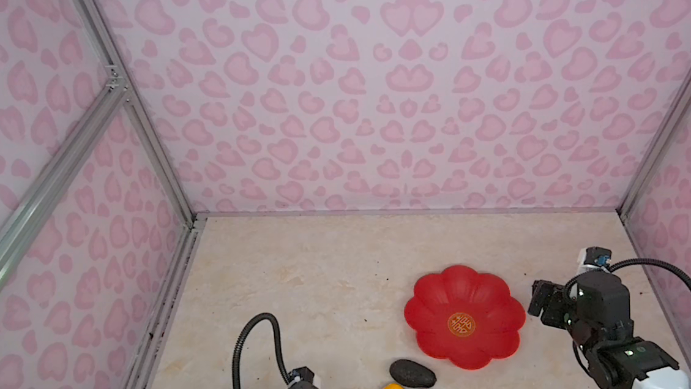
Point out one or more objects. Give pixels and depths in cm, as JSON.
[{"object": "red flower-shaped fruit bowl", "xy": [467, 318], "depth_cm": 102.3}]
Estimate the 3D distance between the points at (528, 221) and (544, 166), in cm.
14.7
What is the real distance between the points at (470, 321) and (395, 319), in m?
0.169
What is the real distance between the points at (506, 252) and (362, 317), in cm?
40.4
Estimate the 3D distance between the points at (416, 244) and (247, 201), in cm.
47.2
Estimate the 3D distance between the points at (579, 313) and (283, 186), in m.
0.813
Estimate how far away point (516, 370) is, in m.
0.944
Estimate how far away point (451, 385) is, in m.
0.924
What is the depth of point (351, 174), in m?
1.178
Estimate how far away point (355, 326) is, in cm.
101.9
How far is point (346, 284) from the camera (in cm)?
108.9
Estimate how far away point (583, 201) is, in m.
1.258
